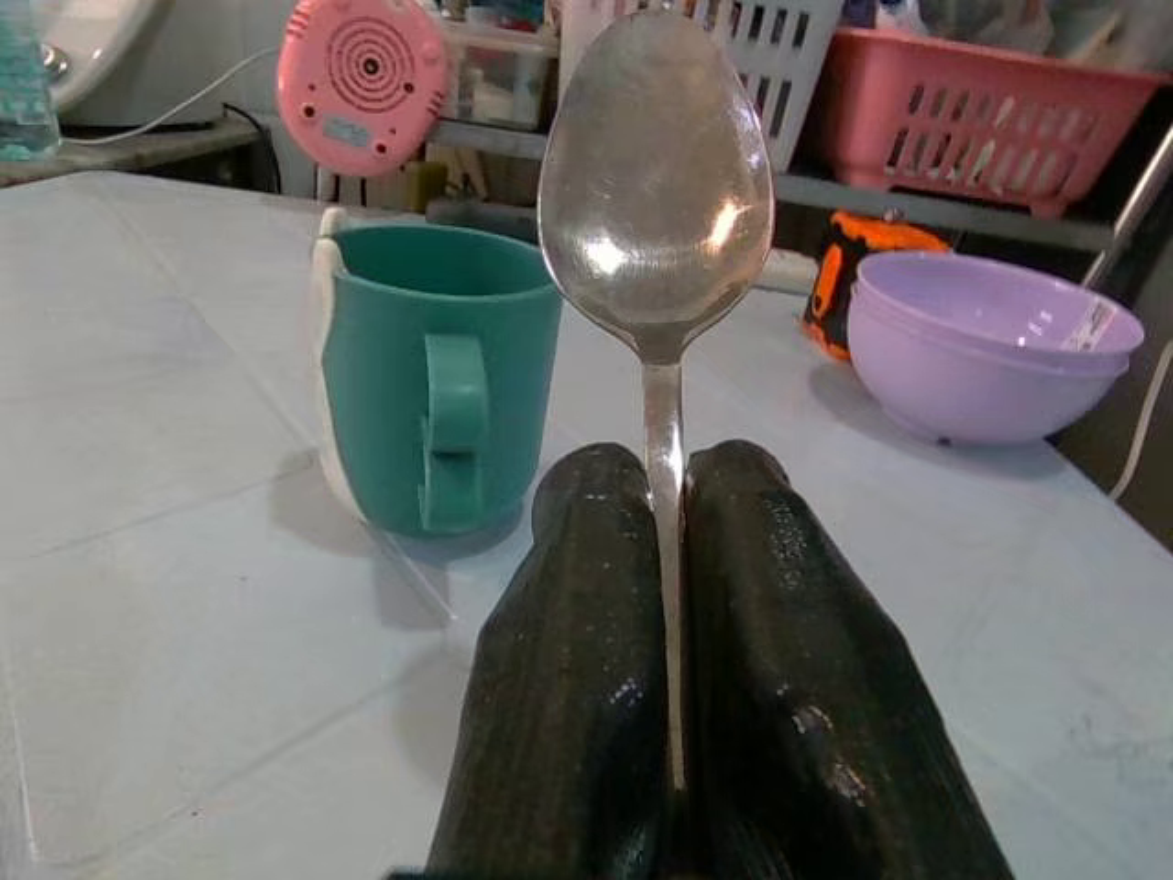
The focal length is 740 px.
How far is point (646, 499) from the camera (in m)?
0.082
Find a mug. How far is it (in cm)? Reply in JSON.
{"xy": [437, 338], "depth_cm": 20.1}
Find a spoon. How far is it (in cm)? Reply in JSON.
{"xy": [657, 184], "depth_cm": 11.9}
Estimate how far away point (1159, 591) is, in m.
0.302
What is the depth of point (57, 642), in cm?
19.6
